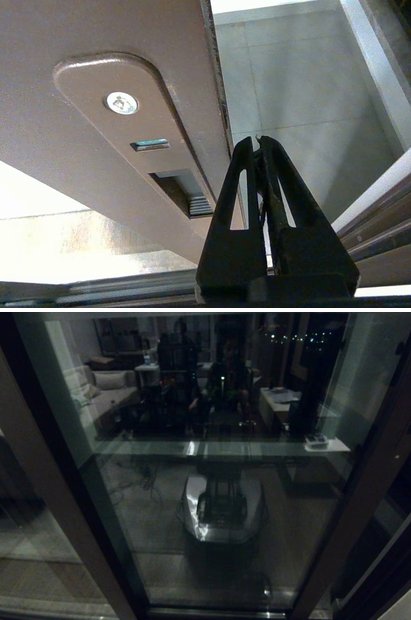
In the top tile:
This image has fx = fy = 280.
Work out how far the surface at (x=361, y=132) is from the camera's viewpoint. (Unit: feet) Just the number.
4.2

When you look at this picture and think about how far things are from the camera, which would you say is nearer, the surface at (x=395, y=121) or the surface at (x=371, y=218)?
surface at (x=371, y=218)

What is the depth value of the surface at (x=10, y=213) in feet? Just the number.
4.5

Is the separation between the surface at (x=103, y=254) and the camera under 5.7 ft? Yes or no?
Yes

